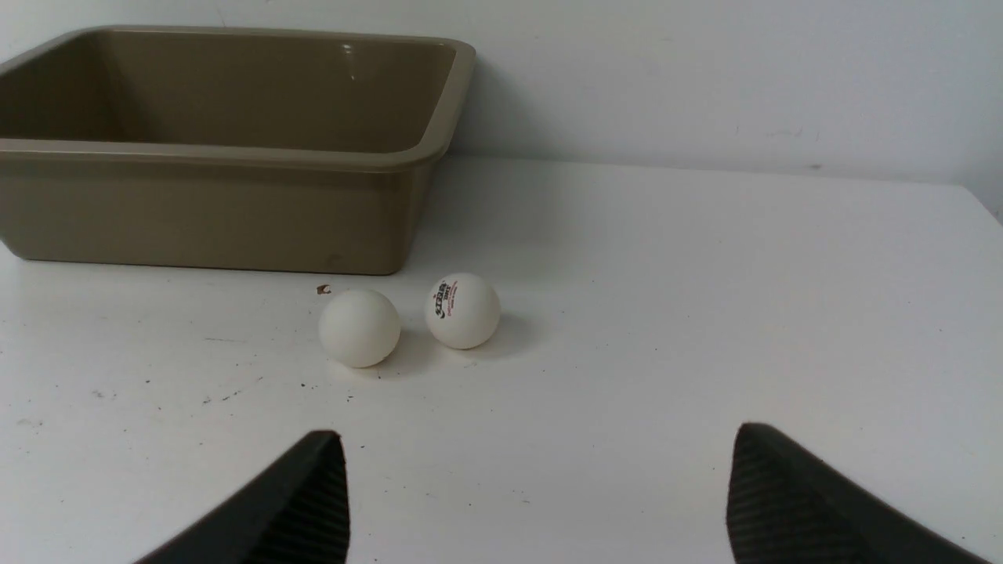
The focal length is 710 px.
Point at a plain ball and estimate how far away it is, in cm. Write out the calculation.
Pixel: (360, 319)
Opposite edges: (319, 328), (400, 328)
Size in the image = 400 - 319 = 81 px
Real size ≈ 4.0 cm
Distance from the camera = focal length · real size / size in the image = 710 · 4.0 / 81 = 35.1 cm
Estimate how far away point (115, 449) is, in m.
0.324
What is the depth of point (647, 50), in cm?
53.8
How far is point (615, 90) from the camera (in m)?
0.557
